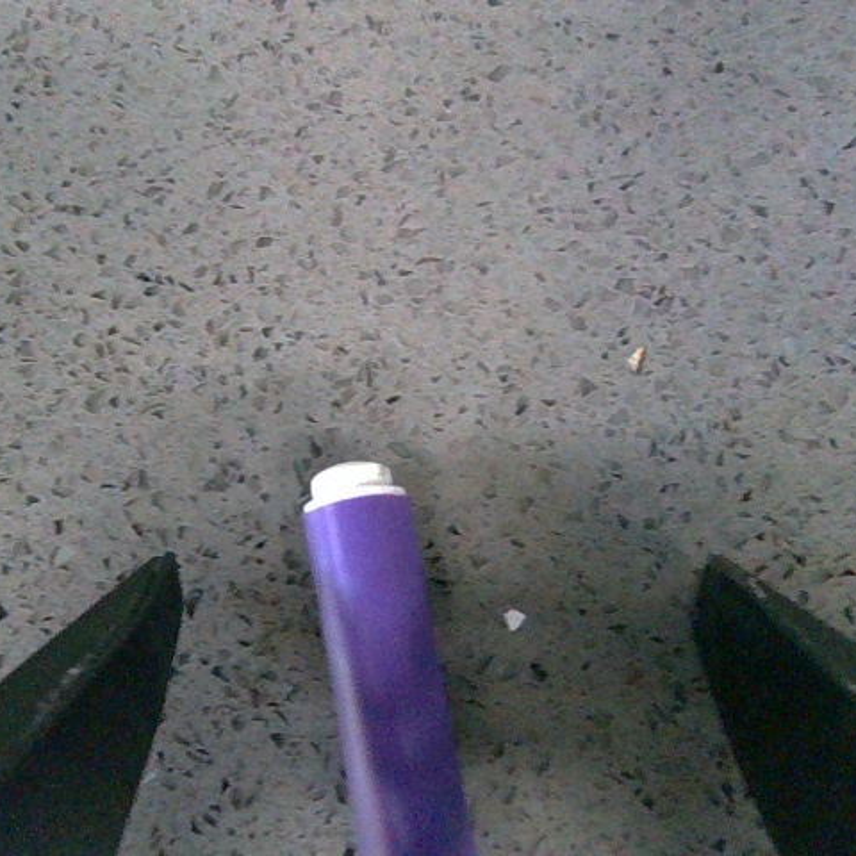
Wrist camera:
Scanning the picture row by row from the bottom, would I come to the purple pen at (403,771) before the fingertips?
Yes.
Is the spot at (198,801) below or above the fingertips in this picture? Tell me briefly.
The spot at (198,801) appears below the fingertips in the picture.
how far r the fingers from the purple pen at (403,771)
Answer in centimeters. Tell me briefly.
Distance from the fingertips to the purple pen: 2.4 centimetres.
